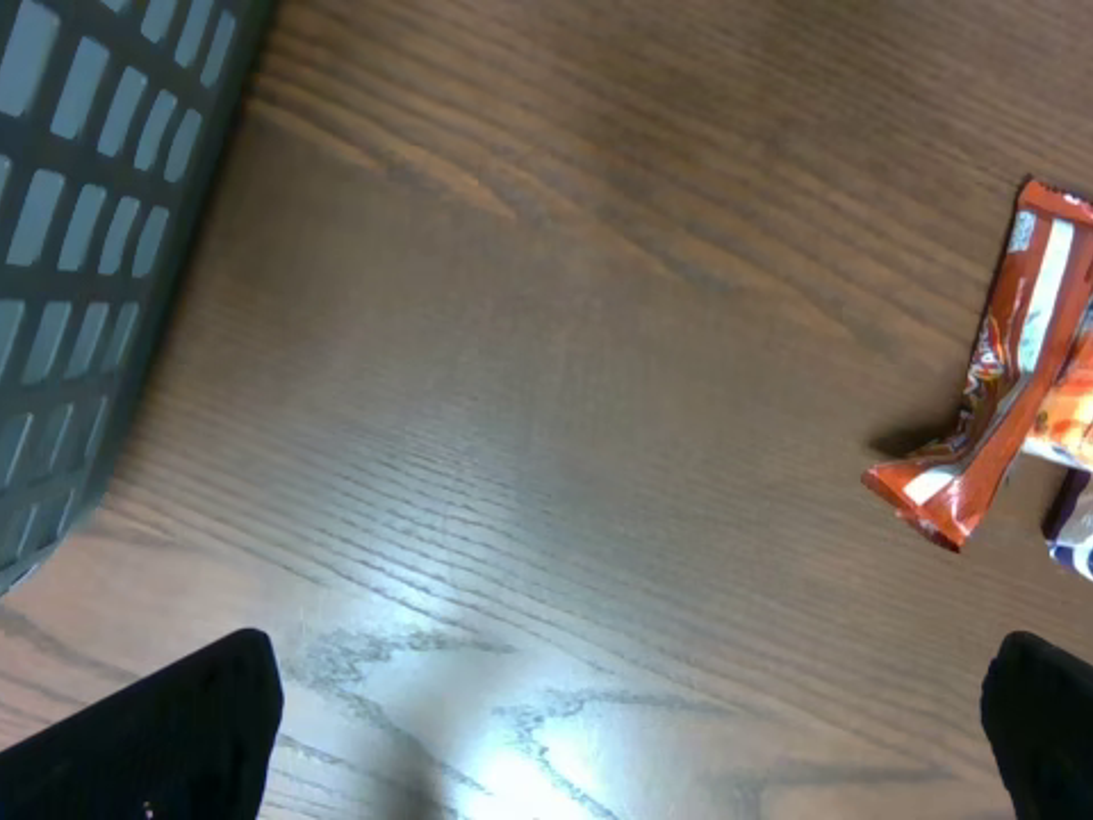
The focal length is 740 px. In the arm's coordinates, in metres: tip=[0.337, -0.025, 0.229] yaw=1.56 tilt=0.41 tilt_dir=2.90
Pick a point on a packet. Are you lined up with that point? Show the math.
Packet: pixel (939, 486)
Where the gripper would land: (572, 453)
Error right in the picture ≈ 0.154 m
Error up in the picture ≈ -0.009 m
Picture right, in the arm's axes = (cos(yaw), sin(yaw)) = (cos(1.56), sin(1.56)) = (0.011, 1.000)
Picture up, in the arm's axes = (-sin(yaw), cos(yaw)) = (-1.000, 0.011)
Move = error right · picture right + error up · picture up = 0.154 · (0.011, 1.000) + (-0.009) · (-1.000, 0.011) = (0.011, 0.154) m
Target = tip + move = (0.337, -0.025) + (0.011, 0.154) = (0.348, 0.129) m
Distance to move = √(0.011² + 0.154²) = 0.154 m
Lined up (within 0.02 m)? 0.154 ≥ 0.02, so no
